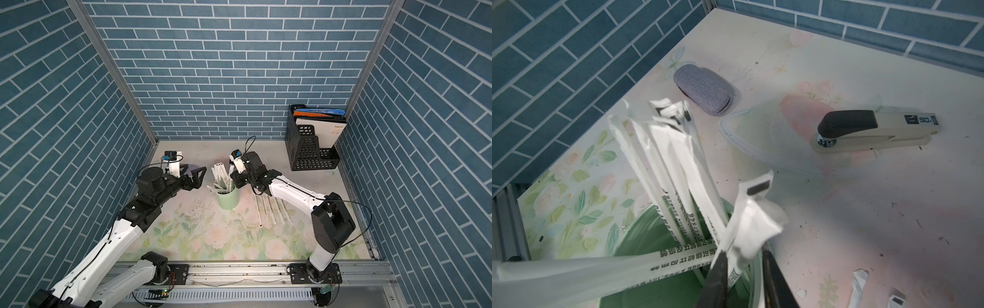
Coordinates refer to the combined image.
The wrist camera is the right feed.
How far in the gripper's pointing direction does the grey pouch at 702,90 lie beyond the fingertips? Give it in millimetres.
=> 310 millimetres
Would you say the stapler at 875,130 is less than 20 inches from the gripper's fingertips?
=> Yes
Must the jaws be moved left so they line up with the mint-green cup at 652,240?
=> Yes
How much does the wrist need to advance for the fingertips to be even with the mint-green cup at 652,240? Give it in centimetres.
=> 4.0 centimetres
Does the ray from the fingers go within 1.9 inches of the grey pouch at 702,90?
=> No
